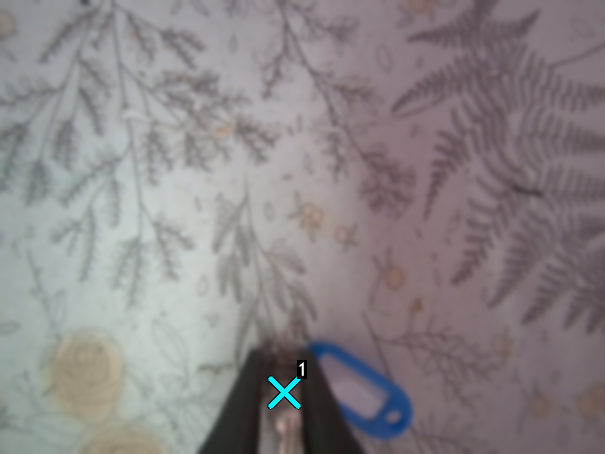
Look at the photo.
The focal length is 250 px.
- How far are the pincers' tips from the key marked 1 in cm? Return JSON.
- {"answer_cm": 1.3}
